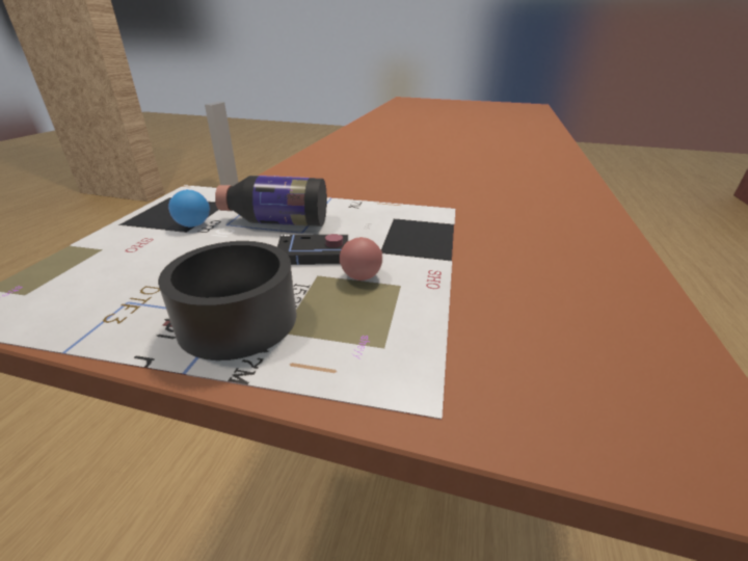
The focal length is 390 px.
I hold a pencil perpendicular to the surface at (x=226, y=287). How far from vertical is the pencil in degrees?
90 degrees
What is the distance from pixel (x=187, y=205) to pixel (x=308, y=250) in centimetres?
15.7 centimetres
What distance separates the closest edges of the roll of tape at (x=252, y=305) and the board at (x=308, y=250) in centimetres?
4.3 centimetres
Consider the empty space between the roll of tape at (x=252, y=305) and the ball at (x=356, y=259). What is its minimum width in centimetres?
5.2 centimetres
